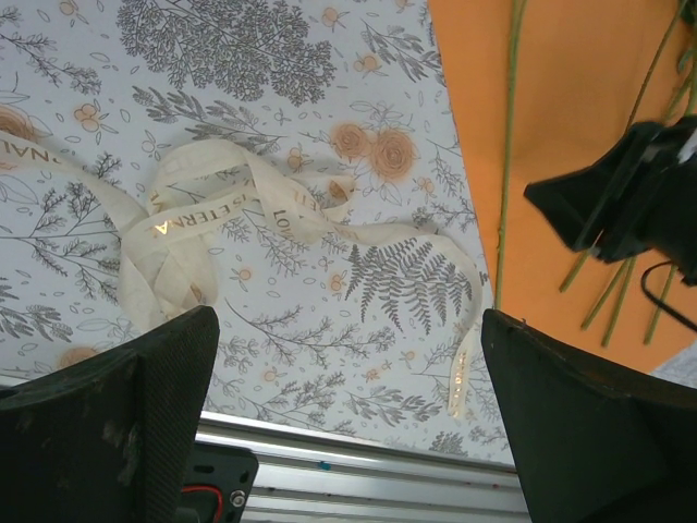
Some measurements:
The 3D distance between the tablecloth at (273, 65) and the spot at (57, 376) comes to 0.296 meters.
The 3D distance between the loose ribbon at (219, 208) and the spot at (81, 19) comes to 0.149 meters.
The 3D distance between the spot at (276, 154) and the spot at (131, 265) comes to 0.136 meters.
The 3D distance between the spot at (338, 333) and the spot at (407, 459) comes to 0.159 meters.
